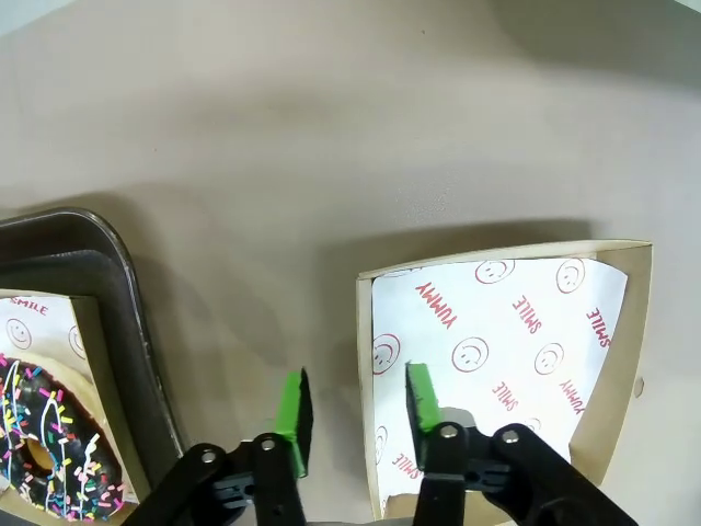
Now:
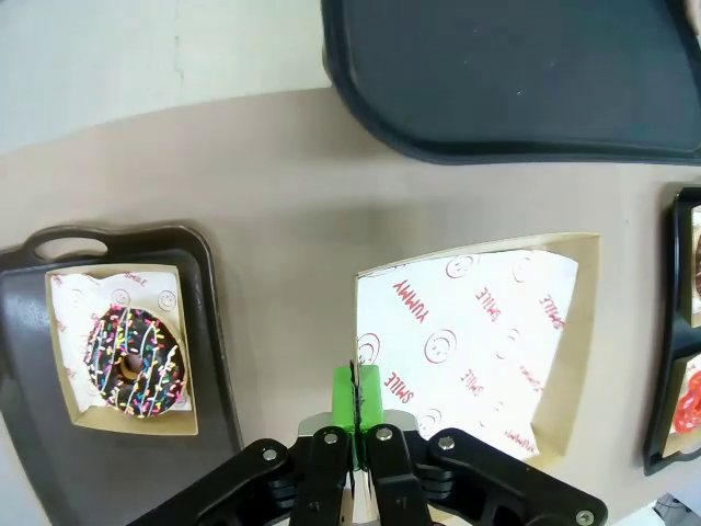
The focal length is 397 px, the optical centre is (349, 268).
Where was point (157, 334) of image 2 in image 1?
[61, 416]
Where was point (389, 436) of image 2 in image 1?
on the gripper
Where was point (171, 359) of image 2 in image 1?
[92, 458]
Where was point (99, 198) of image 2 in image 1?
out of view
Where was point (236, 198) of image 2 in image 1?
[193, 146]
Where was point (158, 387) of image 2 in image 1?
[81, 496]
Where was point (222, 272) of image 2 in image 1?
[173, 292]
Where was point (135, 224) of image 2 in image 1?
[27, 204]
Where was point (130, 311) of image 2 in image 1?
[18, 371]
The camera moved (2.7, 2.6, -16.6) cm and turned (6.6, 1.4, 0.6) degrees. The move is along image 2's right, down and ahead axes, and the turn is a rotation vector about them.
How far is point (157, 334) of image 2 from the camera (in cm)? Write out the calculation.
In image 1: (61, 416)
Lens distortion: too large to triangulate
Estimated depth ≈ 28.1 cm
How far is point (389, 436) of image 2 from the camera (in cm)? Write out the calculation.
In image 1: it moves with the camera, so can't triangulate
Estimated depth ≈ 10.2 cm
